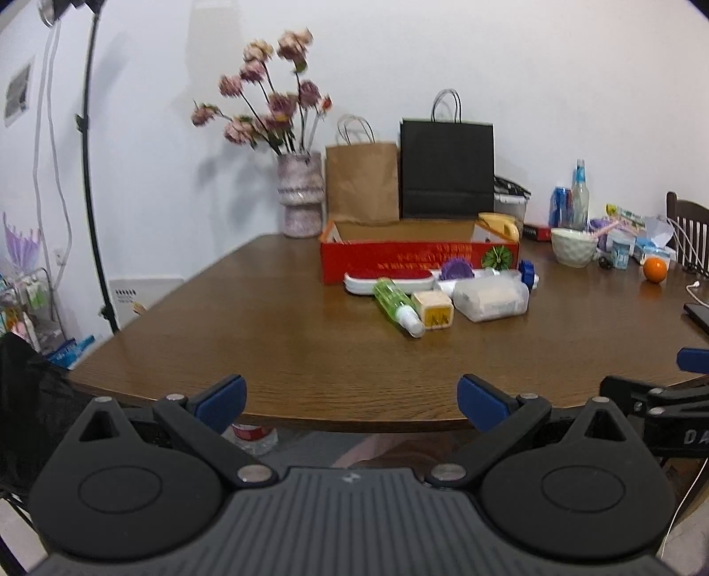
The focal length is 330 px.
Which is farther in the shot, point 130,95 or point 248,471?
point 130,95

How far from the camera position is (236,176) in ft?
3.22

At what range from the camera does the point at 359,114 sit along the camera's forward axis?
0.88 metres

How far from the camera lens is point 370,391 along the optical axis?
282 millimetres

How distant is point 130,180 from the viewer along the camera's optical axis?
3.288ft

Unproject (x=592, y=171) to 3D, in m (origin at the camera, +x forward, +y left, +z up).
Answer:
(0.849, -0.812, 0.420)

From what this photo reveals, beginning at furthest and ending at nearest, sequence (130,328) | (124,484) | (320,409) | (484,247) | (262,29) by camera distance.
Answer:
(262,29) → (484,247) → (130,328) → (320,409) → (124,484)

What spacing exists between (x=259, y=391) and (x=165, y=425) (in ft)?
0.71

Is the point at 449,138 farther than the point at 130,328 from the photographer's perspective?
Yes

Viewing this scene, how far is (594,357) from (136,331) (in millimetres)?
587

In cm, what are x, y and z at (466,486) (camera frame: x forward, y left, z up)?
(5.7, -2.3, -3.9)

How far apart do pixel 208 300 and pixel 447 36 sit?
3.245 feet

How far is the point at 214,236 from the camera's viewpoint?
1.06 m

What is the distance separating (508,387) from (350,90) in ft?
3.02

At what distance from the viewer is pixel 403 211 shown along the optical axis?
870 mm

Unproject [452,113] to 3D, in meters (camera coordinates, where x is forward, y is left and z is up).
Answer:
(0.852, -0.296, 0.543)

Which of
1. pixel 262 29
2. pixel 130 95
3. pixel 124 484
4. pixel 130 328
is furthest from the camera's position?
pixel 130 95

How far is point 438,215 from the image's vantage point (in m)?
0.86

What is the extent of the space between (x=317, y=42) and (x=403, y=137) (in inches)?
17.05

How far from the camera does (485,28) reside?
0.72 m

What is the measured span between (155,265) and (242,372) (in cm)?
105.9

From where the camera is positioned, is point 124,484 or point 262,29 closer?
point 124,484

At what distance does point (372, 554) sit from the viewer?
0.128ft
